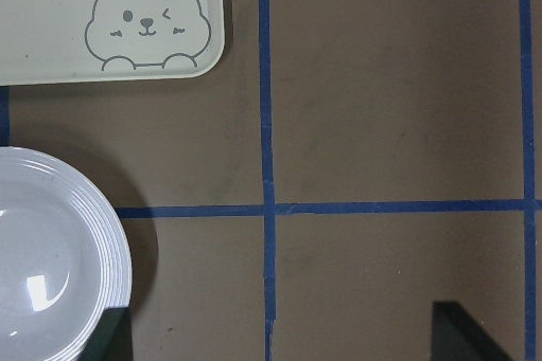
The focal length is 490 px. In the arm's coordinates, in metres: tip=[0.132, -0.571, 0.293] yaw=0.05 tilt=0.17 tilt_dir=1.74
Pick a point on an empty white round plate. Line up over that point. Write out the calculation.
Empty white round plate: pixel (6, 269)
Spot straight below the gripper: (263, 218)
Gap right in the picture ≈ -0.237 m
Gap up in the picture ≈ -0.042 m
Picture right, in the arm's axes = (cos(yaw), sin(yaw)) = (cos(0.05), sin(0.05)) = (0.999, 0.050)
Picture up, in the arm's axes = (-sin(yaw), cos(yaw)) = (-0.050, 0.999)
Move = gap right · picture right + gap up · picture up = -0.237 · (0.999, 0.050) + (-0.042) · (-0.050, 0.999) = (-0.235, -0.054) m
Target = tip + move = (0.132, -0.571) + (-0.235, -0.054) = (-0.103, -0.625) m
Distance to move = √((-0.235)² + (-0.054)²) = 0.241 m
Lined up before moving (within 0.02 m)? 0.241 ≥ 0.02, so no
